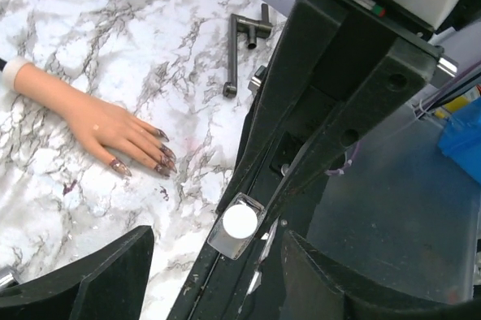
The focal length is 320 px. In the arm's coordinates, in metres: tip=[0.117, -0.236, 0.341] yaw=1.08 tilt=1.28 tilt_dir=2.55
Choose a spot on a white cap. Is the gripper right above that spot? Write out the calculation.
White cap: pixel (239, 218)
Where the gripper would land: (146, 296)
Offset right in the image ≈ 0.014 m
Offset up in the image ≈ 0.012 m
Image right, in the arm's axes = (cos(yaw), sin(yaw)) = (cos(1.08), sin(1.08)) = (0.471, 0.882)
Image up, in the arm's axes = (-sin(yaw), cos(yaw)) = (-0.882, 0.471)
Move = offset right × image right + offset up × image up = 0.014 × (0.471, 0.882) + 0.012 × (-0.882, 0.471) = (-0.004, 0.018) m
Goal = tip + move = (0.117, -0.236) + (-0.004, 0.018) = (0.113, -0.218) m
Distance to move = √((-0.004)² + 0.018²) = 0.018 m
Lined up (within 0.02 m)? 0.018 < 0.02, so yes
